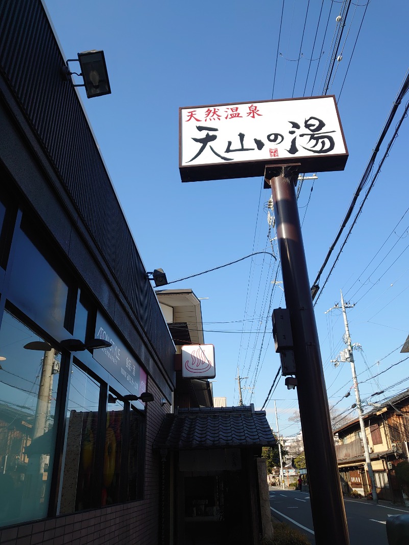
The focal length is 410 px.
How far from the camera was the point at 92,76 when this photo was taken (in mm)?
5601

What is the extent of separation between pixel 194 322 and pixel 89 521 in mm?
17017

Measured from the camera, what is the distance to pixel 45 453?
4.23 metres

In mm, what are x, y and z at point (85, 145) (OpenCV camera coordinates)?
(-1724, -1831, 5936)

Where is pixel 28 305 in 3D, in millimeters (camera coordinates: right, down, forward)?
(-1733, 325, 4042)

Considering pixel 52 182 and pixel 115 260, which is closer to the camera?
pixel 52 182

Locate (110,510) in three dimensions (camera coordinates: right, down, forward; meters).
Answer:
(-1.37, 3.46, 5.96)

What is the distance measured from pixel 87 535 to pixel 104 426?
5.19ft

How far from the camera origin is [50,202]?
4534 mm

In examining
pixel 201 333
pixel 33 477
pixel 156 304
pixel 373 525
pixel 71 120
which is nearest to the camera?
pixel 33 477

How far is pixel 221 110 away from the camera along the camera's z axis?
9149mm

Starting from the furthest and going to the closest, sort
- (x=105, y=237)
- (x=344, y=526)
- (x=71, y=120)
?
(x=105, y=237) → (x=71, y=120) → (x=344, y=526)

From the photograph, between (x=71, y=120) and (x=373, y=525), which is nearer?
(x=71, y=120)

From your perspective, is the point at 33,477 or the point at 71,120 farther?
the point at 71,120

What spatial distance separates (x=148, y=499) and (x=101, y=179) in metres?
6.70

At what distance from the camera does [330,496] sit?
4.67 m

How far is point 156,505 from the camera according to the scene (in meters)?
9.59

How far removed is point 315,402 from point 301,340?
0.83 m

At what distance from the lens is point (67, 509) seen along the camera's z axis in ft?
15.1

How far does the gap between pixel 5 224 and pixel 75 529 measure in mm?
3420

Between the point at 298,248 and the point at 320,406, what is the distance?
2309 mm

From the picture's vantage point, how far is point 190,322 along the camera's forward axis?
2206 cm

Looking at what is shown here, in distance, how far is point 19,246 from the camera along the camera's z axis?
157 inches
